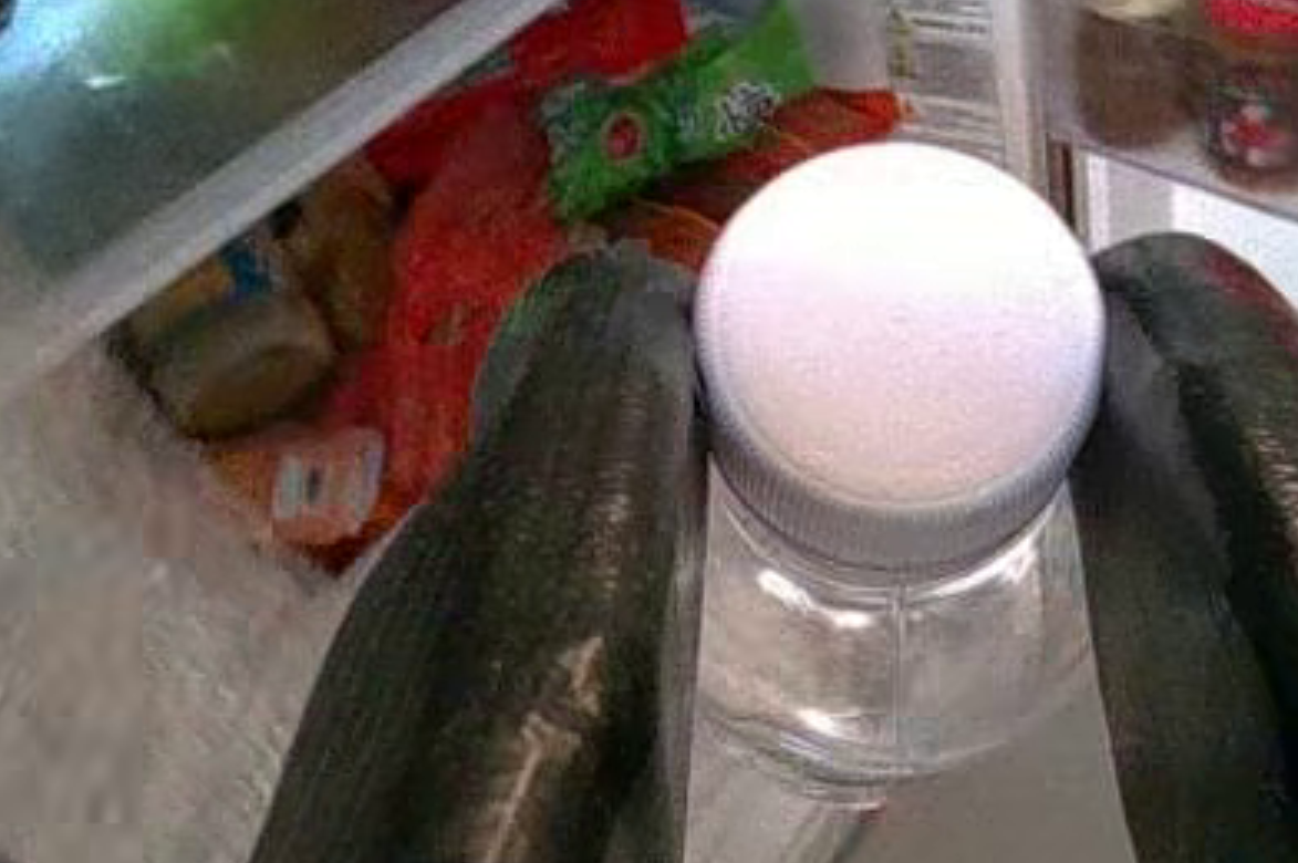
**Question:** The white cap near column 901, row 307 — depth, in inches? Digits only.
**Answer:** 3.6

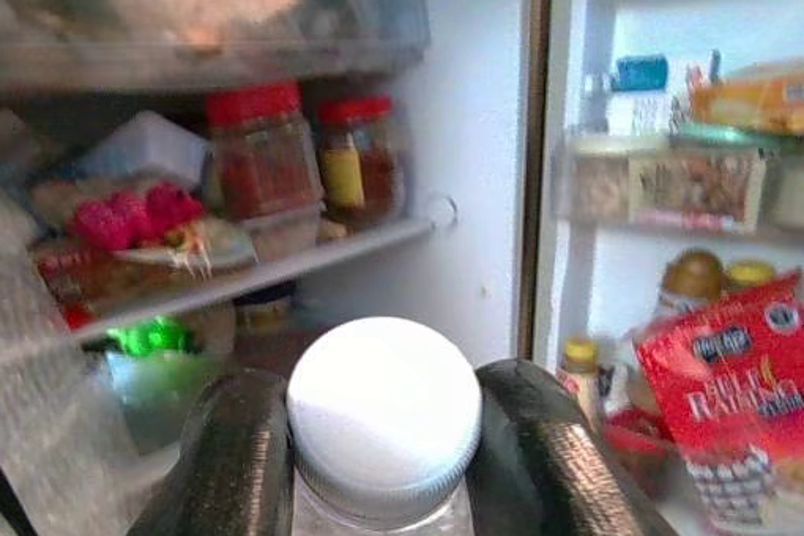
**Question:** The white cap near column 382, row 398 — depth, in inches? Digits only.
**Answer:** 3.6

